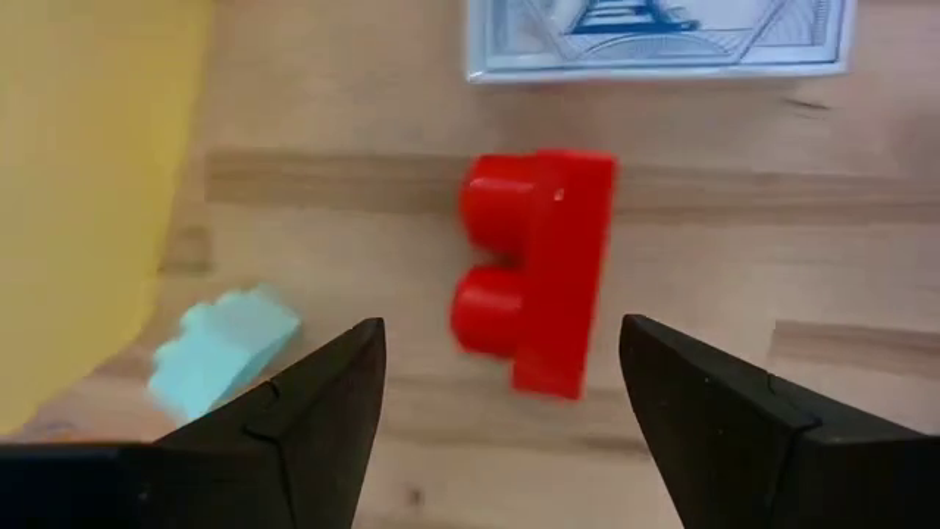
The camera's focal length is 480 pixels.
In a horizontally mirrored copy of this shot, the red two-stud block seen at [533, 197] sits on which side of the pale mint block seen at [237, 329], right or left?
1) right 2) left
2
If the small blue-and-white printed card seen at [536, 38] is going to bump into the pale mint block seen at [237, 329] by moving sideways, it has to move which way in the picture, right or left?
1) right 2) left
2
